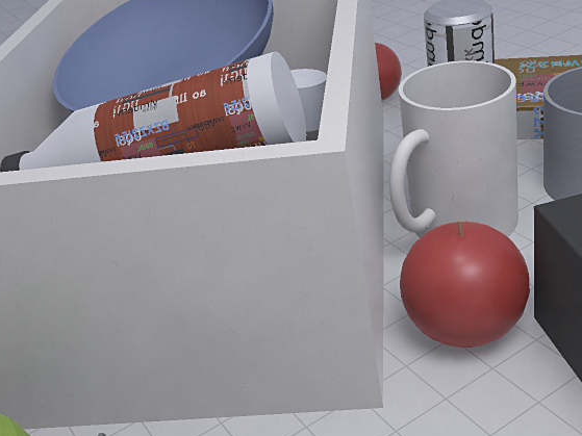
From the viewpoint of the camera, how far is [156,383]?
1.542 feet

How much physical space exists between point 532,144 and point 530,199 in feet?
0.292

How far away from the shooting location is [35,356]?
467mm

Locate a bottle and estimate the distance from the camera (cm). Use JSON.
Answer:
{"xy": [180, 119], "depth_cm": 48.0}

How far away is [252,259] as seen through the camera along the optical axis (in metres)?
0.414

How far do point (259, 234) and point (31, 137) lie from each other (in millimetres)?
269

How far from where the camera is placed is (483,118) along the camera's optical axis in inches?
20.54

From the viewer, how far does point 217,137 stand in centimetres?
47.8

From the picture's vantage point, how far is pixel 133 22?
2.230ft

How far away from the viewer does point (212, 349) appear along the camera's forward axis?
0.451 meters

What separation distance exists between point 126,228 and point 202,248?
39mm

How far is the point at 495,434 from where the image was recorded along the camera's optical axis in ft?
1.422

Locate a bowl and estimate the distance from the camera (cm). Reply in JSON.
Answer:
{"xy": [166, 39], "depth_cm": 68.0}

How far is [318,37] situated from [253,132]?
0.282 meters

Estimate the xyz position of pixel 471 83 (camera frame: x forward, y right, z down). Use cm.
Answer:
(58.6, 13.2, -9.9)

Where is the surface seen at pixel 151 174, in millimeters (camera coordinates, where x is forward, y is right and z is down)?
(392, -67, -21)
